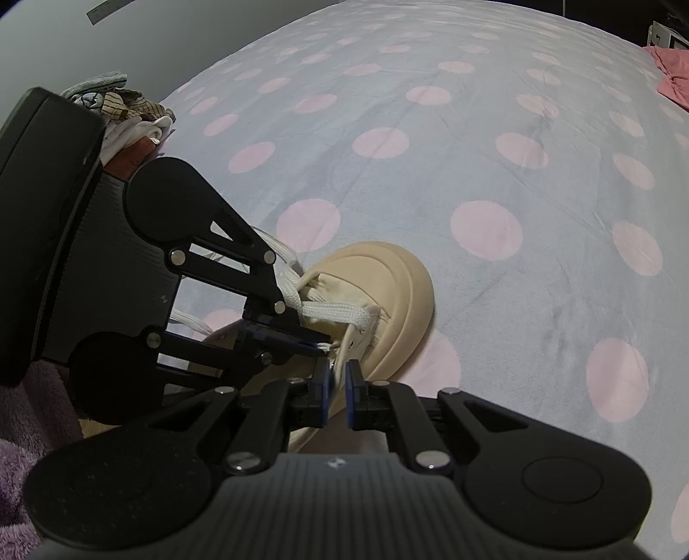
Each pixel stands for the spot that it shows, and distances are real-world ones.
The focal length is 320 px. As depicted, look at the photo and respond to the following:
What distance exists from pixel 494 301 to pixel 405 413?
20.3 cm

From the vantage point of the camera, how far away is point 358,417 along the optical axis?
98 mm

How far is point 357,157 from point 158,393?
0.342 m

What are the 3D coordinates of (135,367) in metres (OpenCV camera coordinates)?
(-0.092, 0.035, 0.120)

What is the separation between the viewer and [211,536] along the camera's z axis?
0.033 meters

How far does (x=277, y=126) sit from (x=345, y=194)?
0.226 m

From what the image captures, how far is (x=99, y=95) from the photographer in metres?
0.382

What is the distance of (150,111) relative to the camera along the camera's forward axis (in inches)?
20.89

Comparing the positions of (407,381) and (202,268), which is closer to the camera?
(202,268)

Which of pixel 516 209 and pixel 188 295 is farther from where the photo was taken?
pixel 188 295

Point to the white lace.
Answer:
(336, 312)

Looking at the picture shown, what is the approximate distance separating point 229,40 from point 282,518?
2.144m

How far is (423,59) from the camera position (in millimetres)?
512

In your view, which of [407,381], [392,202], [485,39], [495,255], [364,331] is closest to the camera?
[364,331]

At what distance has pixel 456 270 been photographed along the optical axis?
270 millimetres

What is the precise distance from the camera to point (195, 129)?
558 mm

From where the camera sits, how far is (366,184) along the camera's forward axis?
346 millimetres

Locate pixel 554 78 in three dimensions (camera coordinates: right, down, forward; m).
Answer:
(0.413, -0.410, 0.414)
